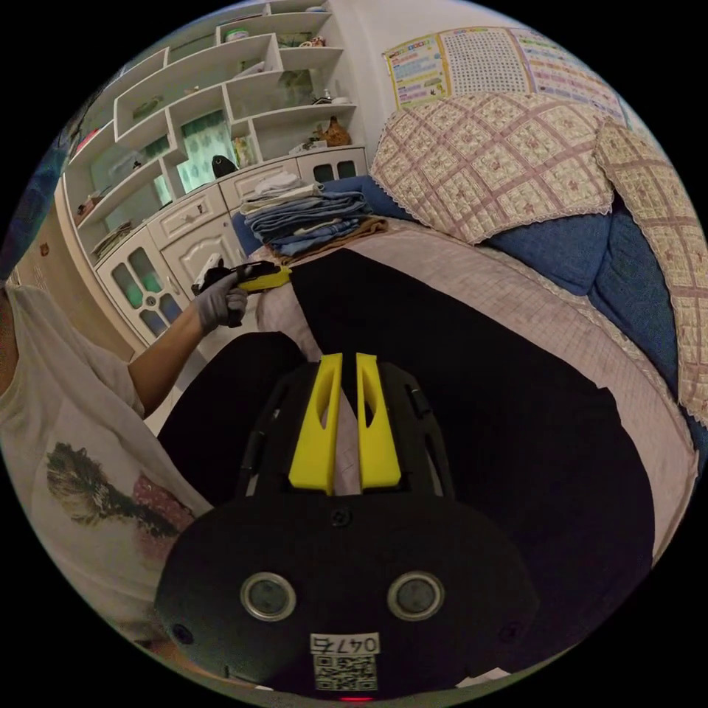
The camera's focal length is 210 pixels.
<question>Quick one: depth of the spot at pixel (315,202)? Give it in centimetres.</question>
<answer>58.2 cm.</answer>
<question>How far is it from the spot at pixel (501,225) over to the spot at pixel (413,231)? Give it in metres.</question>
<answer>0.325 m.</answer>
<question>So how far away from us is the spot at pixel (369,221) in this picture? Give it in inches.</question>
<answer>27.7 in.</answer>
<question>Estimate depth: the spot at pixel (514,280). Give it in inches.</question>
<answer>15.7 in.</answer>
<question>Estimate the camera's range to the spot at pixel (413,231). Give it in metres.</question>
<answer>0.664 m.</answer>
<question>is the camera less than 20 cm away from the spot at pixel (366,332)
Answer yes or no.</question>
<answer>No.</answer>
